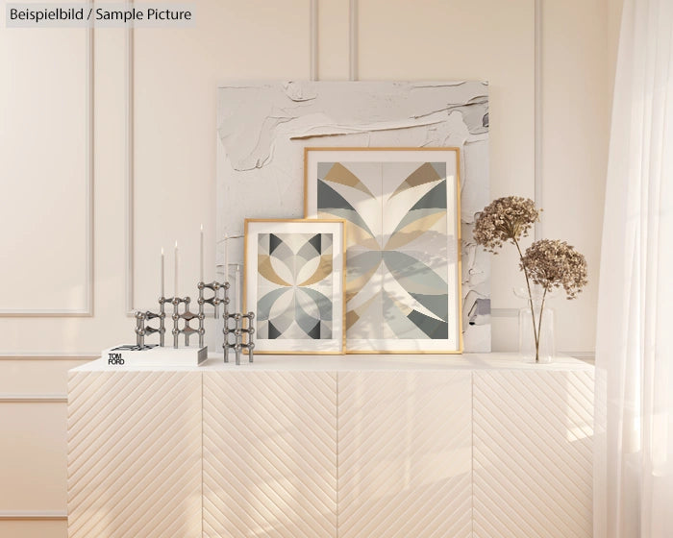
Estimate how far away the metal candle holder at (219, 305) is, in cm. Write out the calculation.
Edges: (218, 281), (216, 348)
Real size ≈ 25.2 cm
Size in pixels = √((218 − 216)² + (348 − 281)²) = 67 px
Focal length ≈ 560 px
Depth = focal length × real size ÷ size in pixels = 560 × 25.2 ÷ 67 = 210.6 cm
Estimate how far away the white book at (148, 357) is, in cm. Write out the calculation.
Edges: (101, 355), (208, 355)
Real size ≈ 37.8 cm
Size in pixels = 208 − 101 = 107 px
Depth = focal length × real size ÷ size in pixels = 560 × 37.8 ÷ 107 = 197.8 cm
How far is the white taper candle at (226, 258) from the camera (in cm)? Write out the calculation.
Edges: (226, 235), (226, 282)
Real size ≈ 18.0 cm
Size in pixels = 282 − 235 = 47 px
Depth = focal length × real size ÷ size in pixels = 560 × 18.0 ÷ 47 = 214.5 cm
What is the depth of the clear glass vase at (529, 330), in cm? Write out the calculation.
Edges: (522, 288), (527, 358)
Real size ≈ 26.6 cm
Size in pixels = √((527 − 522)² + (358 − 288)²) = 70 px
Depth = focal length × real size ÷ size in pixels = 560 × 26.6 ÷ 70 = 212.8 cm
